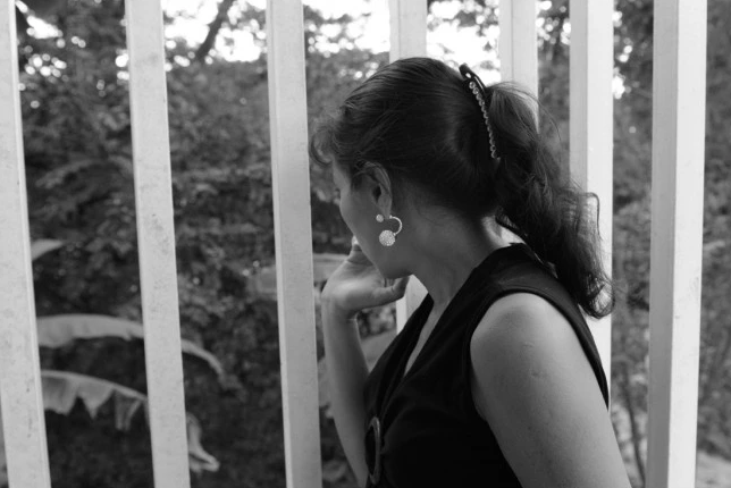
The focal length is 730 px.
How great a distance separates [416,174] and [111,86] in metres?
2.00

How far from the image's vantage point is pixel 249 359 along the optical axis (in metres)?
2.80

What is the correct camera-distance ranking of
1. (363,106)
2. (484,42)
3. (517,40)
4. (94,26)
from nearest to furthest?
(363,106) < (517,40) < (484,42) < (94,26)

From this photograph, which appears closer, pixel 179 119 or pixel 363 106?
pixel 363 106

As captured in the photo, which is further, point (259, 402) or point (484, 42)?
point (259, 402)

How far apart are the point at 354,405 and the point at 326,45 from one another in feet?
4.60

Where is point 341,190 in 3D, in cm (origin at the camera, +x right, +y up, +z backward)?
(-4, 8, -114)

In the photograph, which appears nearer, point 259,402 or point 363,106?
point 363,106

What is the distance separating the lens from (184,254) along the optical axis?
8.76 ft

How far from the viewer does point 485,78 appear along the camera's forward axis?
2214mm

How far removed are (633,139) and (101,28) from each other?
1980mm

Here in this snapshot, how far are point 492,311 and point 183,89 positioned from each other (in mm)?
1947

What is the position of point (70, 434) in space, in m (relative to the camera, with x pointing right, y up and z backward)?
(-1.16, -0.75, -2.96)

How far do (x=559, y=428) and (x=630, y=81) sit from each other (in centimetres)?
210

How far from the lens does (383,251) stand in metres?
1.12

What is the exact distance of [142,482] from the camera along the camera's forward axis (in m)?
3.03

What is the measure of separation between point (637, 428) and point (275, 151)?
2.15 metres

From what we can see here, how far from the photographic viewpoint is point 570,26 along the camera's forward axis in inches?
52.4

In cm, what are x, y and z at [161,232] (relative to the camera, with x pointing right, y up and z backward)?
(-30, 2, -109)

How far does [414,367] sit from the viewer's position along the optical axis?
104cm

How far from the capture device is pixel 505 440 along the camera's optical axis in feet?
2.83

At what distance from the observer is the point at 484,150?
1.07 meters

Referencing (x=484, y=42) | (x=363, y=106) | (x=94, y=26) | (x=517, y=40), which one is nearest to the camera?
(x=363, y=106)
